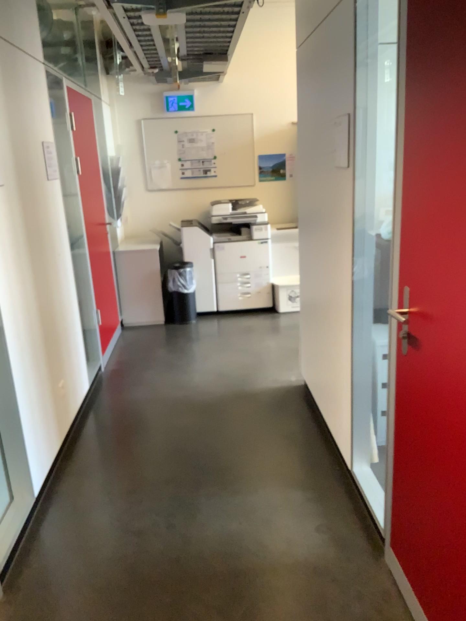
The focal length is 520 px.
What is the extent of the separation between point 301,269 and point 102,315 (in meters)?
1.84

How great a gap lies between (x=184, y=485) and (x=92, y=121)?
3176 mm

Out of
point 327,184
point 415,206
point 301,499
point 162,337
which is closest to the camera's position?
point 415,206

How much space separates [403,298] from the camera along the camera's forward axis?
162 centimetres

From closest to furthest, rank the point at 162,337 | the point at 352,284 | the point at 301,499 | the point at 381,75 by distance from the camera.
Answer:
the point at 381,75
the point at 352,284
the point at 301,499
the point at 162,337

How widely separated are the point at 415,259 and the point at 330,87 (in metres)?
1.33

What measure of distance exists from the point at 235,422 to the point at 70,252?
1.48 metres

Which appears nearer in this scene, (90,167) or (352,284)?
(352,284)

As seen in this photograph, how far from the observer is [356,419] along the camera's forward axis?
2.39m

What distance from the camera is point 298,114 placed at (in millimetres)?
2672

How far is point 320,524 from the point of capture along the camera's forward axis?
226 cm

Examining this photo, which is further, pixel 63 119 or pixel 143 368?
pixel 143 368

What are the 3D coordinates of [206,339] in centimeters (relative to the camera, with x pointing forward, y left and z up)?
(464, 23, -32)

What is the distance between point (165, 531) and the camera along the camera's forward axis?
227 cm

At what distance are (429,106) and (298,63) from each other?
142 cm

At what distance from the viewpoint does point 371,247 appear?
2207 millimetres

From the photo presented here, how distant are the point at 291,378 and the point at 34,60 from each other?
257cm

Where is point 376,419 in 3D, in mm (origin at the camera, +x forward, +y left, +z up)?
(2115, -586, -471)

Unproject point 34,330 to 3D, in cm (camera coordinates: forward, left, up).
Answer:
(252, 96, -13)

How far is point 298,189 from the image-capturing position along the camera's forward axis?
282 cm

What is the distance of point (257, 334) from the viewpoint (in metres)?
4.70

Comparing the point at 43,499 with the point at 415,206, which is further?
the point at 43,499

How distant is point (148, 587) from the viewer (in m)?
1.98
